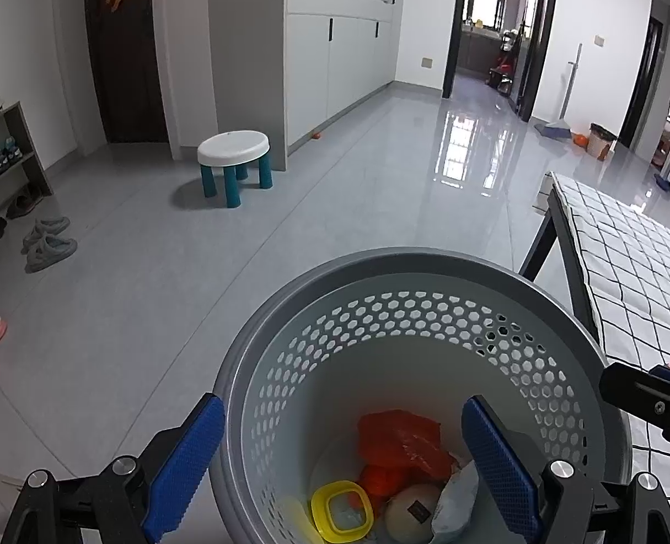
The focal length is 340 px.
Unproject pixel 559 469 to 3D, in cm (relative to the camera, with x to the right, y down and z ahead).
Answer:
(5.6, 4.7, 5.9)

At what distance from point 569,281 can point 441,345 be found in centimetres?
17.4

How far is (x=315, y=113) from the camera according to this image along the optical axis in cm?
150.3

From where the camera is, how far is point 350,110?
2.033 meters

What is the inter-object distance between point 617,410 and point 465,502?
0.625ft

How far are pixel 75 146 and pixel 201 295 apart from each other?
1861mm

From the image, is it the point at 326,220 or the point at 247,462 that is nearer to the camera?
the point at 247,462

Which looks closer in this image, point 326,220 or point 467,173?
point 326,220

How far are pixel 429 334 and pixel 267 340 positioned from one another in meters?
0.162

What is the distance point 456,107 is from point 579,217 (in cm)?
257.3

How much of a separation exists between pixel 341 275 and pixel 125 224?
1.184 meters

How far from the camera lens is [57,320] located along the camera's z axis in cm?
75.6

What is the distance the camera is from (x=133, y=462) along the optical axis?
2.51 inches

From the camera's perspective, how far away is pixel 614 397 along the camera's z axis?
0.339 feet

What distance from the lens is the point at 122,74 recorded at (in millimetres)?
1457

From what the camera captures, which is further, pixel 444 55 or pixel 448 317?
pixel 444 55

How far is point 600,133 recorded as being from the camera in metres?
2.018

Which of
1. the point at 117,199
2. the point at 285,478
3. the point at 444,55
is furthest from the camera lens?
the point at 444,55

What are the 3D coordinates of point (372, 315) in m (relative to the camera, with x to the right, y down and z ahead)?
(0.032, 0.036, 0.281)

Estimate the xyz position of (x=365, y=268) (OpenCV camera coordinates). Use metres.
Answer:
(0.023, -0.003, 0.251)

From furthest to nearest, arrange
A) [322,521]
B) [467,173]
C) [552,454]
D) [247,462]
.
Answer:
1. [467,173]
2. [322,521]
3. [552,454]
4. [247,462]

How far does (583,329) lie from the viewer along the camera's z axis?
0.199 metres

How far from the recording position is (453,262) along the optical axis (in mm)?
254
